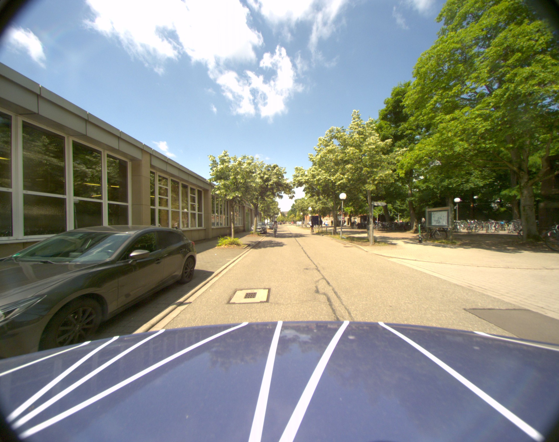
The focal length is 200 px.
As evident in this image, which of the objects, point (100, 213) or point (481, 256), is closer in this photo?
point (100, 213)

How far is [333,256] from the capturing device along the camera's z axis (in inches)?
378

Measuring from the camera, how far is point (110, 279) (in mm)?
2816

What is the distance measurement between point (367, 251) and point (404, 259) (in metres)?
2.31

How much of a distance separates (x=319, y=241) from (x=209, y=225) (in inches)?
365

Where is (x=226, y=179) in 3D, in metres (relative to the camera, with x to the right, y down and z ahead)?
(-2.99, -2.41, 10.78)

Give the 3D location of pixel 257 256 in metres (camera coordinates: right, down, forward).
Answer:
(-1.19, 1.66, 9.91)

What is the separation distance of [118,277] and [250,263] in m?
5.37

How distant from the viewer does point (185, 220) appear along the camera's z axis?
13.3m

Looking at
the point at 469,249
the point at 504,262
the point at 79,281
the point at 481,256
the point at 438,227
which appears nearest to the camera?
the point at 79,281

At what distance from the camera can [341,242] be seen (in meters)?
15.4

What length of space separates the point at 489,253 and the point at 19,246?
1661 cm

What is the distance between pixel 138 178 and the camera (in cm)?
833

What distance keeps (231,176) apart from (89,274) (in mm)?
8450

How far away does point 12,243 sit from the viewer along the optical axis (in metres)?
4.75

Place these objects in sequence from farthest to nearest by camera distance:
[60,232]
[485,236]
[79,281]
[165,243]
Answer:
[485,236] > [60,232] > [165,243] > [79,281]

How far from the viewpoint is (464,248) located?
10510 millimetres

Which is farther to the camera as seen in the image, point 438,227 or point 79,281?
point 438,227

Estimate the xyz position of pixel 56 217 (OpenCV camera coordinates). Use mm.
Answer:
(-6629, -175, 5816)

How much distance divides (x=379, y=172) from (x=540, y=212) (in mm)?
9466

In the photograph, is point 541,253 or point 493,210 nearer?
point 541,253

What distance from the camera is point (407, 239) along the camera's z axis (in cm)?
1568

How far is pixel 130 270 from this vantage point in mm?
3030
